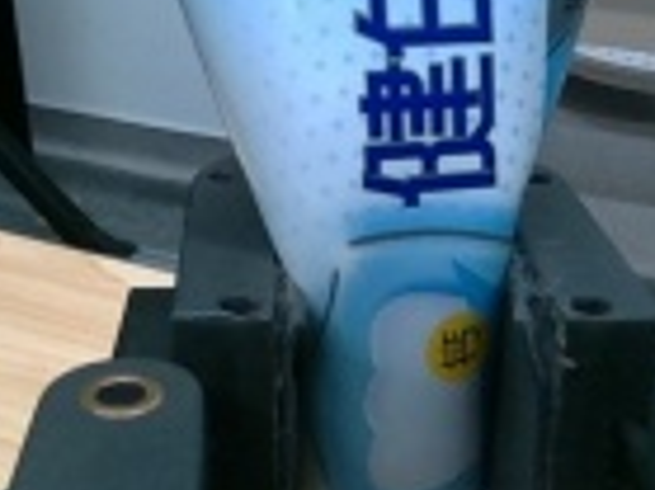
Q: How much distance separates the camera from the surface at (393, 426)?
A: The camera is separated from the surface at (393, 426) by 9 cm.
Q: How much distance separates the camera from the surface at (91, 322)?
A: The camera is separated from the surface at (91, 322) by 51 cm.
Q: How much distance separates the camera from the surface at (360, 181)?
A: The camera is separated from the surface at (360, 181) by 8 cm.
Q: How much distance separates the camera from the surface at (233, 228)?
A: The camera is separated from the surface at (233, 228) by 9 cm.
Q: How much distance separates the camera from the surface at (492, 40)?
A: The camera is separated from the surface at (492, 40) by 8 cm.
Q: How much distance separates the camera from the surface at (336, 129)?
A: The camera is separated from the surface at (336, 129) by 8 cm.
